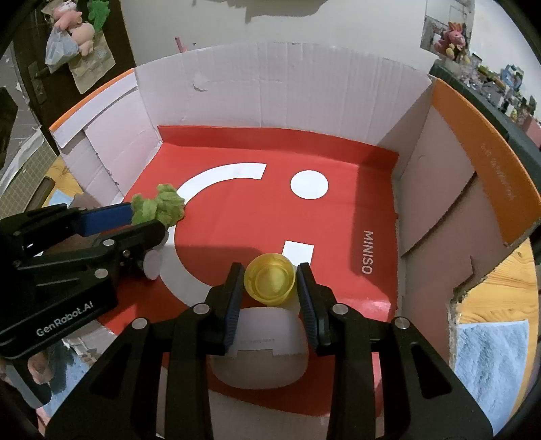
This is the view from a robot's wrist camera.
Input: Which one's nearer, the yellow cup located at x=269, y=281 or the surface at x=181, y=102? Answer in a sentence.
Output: Between the surface at x=181, y=102 and the yellow cup located at x=269, y=281, the nearer to the camera turns out to be the yellow cup located at x=269, y=281.
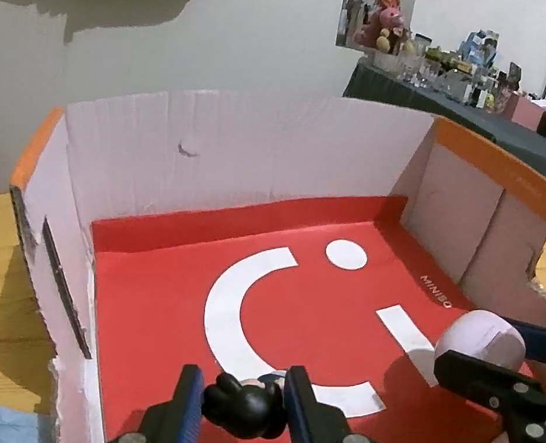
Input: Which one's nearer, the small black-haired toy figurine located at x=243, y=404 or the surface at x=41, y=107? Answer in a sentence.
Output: Between the surface at x=41, y=107 and the small black-haired toy figurine located at x=243, y=404, the nearer to the camera turns out to be the small black-haired toy figurine located at x=243, y=404.
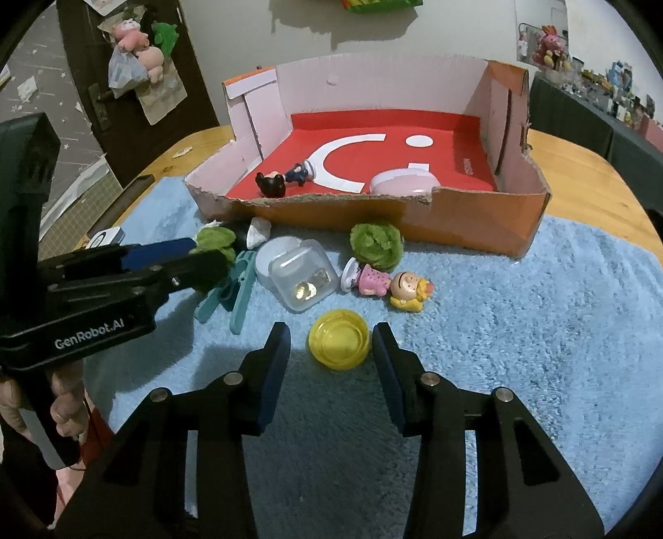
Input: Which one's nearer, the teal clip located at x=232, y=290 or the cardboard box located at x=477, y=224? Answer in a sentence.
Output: Between the cardboard box located at x=477, y=224 and the teal clip located at x=232, y=290, the nearer to the camera turns out to be the cardboard box.
